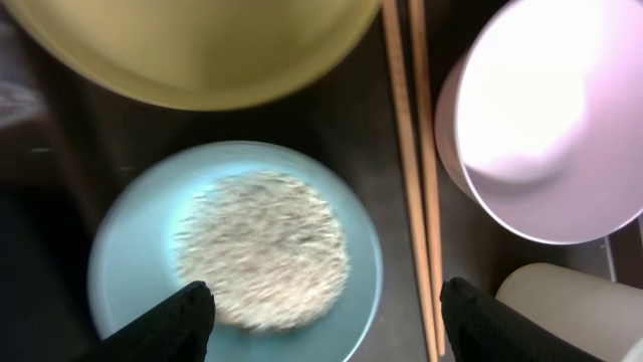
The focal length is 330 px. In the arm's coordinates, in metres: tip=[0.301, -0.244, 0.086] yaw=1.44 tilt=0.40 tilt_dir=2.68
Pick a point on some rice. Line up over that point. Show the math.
Rice: pixel (262, 240)
Going straight down, the gripper lands at: (301, 230)
Gap right in the picture ≈ -0.021 m
Gap up in the picture ≈ -0.005 m
Picture right, in the arm's axes = (cos(yaw), sin(yaw)) = (cos(1.44), sin(1.44)) = (0.130, 0.991)
Picture up, in the arm's axes = (-sin(yaw), cos(yaw)) = (-0.991, 0.130)
Move = gap right · picture right + gap up · picture up = -0.021 · (0.130, 0.991) + (-0.005) · (-0.991, 0.130) = (0.002, -0.021) m
Goal = tip + move = (0.301, -0.244) + (0.002, -0.021) = (0.303, -0.265) m
Distance to move = √(0.002² + (-0.021)²) = 0.021 m
Already lined up (within 0.02 m)? 0.021 ≥ 0.02, so no
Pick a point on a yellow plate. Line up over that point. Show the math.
Yellow plate: pixel (186, 54)
Going straight down, the gripper lands at: (301, 230)
Gap right in the picture ≈ -0.060 m
Gap up in the picture ≈ 0.093 m
Picture right, in the arm's axes = (cos(yaw), sin(yaw)) = (cos(1.44), sin(1.44)) = (0.130, 0.991)
Picture up, in the arm's axes = (-sin(yaw), cos(yaw)) = (-0.991, 0.130)
Move = gap right · picture right + gap up · picture up = -0.060 · (0.130, 0.991) + 0.093 · (-0.991, 0.130) = (-0.100, -0.047) m
Goal = tip + move = (0.301, -0.244) + (-0.100, -0.047) = (0.201, -0.291) m
Distance to move = √((-0.100)² + (-0.047)²) = 0.110 m
Already lined up (within 0.02 m)? 0.110 ≥ 0.02, so no
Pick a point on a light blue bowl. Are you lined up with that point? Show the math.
Light blue bowl: pixel (133, 280)
Going straight down, the gripper lands at: (301, 230)
Gap right in the picture ≈ -0.084 m
Gap up in the picture ≈ -0.020 m
Picture right, in the arm's axes = (cos(yaw), sin(yaw)) = (cos(1.44), sin(1.44)) = (0.130, 0.991)
Picture up, in the arm's axes = (-sin(yaw), cos(yaw)) = (-0.991, 0.130)
Move = gap right · picture right + gap up · picture up = -0.084 · (0.130, 0.991) + (-0.020) · (-0.991, 0.130) = (0.009, -0.086) m
Goal = tip + move = (0.301, -0.244) + (0.009, -0.086) = (0.310, -0.330) m
Distance to move = √(0.009² + (-0.086)²) = 0.086 m
Lined up (within 0.02 m)? 0.086 ≥ 0.02, so no
